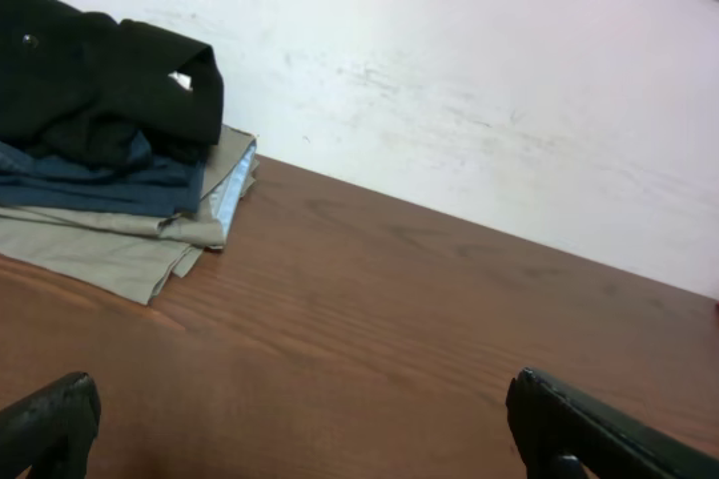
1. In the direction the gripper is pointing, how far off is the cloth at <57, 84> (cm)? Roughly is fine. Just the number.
30
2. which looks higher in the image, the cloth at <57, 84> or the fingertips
The cloth at <57, 84>.
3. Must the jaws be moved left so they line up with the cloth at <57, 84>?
Yes.
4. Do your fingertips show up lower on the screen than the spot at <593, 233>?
Yes.
